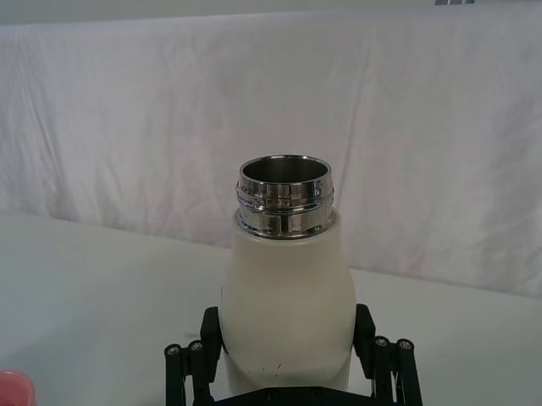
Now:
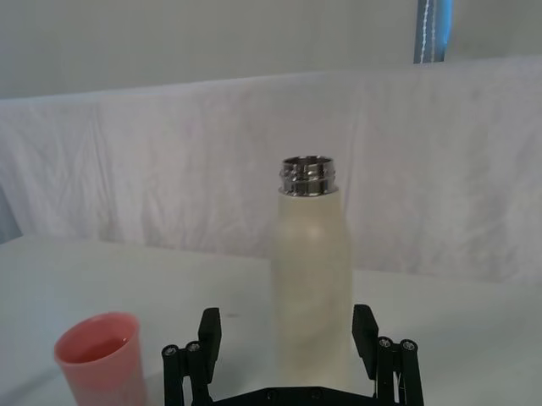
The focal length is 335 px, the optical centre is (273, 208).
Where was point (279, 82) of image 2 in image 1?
[262, 23]
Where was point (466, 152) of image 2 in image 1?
[499, 131]
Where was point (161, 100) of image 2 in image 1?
[110, 41]
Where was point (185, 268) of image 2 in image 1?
[140, 259]
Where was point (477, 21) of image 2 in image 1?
out of view
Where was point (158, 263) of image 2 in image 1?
[109, 250]
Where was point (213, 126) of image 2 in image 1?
[177, 80]
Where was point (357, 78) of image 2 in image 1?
[367, 22]
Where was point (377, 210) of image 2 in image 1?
[378, 196]
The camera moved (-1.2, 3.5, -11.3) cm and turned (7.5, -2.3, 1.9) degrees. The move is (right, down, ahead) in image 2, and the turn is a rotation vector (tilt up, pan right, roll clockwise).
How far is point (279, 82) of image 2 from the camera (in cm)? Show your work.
Match in image 1: (262, 23)
Lens distortion: small
Corrected for the turn = (262, 23) rotated by (-7.5, 2.3, -1.9) degrees = (271, 77)
Parallax in x = 271 - 279 = -8 px, too small to triangulate
Depth: about 55.9 cm
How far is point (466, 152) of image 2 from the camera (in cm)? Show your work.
Match in image 1: (499, 131)
Lens distortion: small
Corrected for the turn = (499, 131) rotated by (-7.5, 2.3, -1.9) degrees = (512, 167)
Parallax in x = 512 - 466 = 46 px
Pixels from centre = 512 - 273 = 239 px
Depth = (focal length * move right - pixels from centre * move ahead) / parallax = (335 * (-1.2) - 239 * (-11.3)) / 46 = (-402 - (-2700.7)) / 46 = 2298.7 / 46 = 50.0 cm
